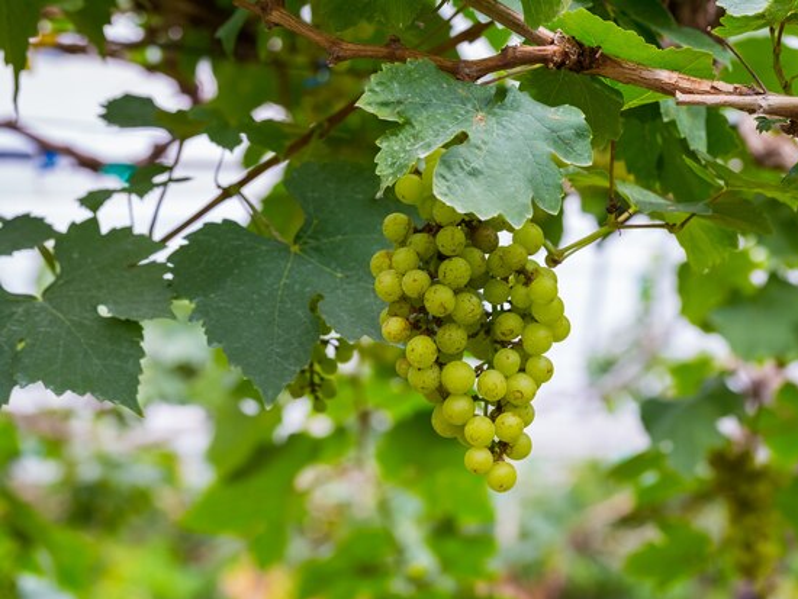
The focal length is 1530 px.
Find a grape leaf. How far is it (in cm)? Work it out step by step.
Pixel: (288, 274)
Edges: (212, 344), (375, 190)
Size in pixels = sqrt((375 - 212)^2 + (344 - 190)^2) = 224 px
Physical size ≈ 12.1 cm
Depth = focal length * physical size / size in pixels = 1530 * 12.1 / 224 = 82.6 cm
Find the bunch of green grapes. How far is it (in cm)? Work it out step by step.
Pixel: (470, 324)
Edges: (430, 158), (514, 483)
Size in pixels = sqrt((514 - 430)^2 + (483 - 158)^2) = 336 px
Physical size ≈ 16.2 cm
Depth = focal length * physical size / size in pixels = 1530 * 16.2 / 336 = 73.8 cm
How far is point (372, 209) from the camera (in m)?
0.871
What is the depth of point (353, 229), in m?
0.865
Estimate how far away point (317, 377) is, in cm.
90.9
